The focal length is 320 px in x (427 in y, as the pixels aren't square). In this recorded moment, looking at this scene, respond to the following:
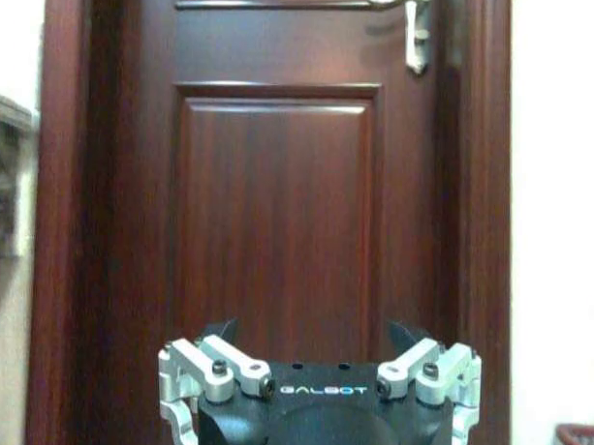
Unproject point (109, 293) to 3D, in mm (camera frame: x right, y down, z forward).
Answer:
(-385, 110, 646)

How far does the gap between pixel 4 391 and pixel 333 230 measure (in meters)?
0.642

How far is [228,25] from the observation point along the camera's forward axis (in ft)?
2.182

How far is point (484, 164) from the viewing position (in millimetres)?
512

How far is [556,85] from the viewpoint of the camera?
53.0 centimetres

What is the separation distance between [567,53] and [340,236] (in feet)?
1.480

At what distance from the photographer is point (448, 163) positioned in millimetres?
583

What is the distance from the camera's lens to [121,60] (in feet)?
2.176

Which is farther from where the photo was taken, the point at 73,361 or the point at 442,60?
the point at 442,60

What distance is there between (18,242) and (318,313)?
55.4 centimetres

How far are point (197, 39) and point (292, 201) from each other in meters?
0.330

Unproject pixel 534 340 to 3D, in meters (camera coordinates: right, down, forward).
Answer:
(0.391, 0.146, 0.515)

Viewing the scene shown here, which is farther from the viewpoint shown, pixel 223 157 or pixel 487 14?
pixel 223 157

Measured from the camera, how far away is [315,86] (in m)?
0.649

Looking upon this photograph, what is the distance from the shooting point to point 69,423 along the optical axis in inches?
21.63

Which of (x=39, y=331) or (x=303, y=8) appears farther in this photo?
(x=303, y=8)

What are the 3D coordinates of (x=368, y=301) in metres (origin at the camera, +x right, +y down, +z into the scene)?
(0.143, 0.119, 0.630)

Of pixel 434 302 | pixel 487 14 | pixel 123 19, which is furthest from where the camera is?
pixel 123 19

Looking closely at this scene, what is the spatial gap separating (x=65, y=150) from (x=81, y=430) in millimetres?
385

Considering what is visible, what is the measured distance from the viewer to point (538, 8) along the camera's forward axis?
53.7 centimetres

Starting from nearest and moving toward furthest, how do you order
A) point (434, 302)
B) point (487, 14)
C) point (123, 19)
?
point (487, 14) → point (434, 302) → point (123, 19)

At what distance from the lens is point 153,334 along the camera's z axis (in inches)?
25.70

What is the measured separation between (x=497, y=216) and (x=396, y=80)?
0.905ft
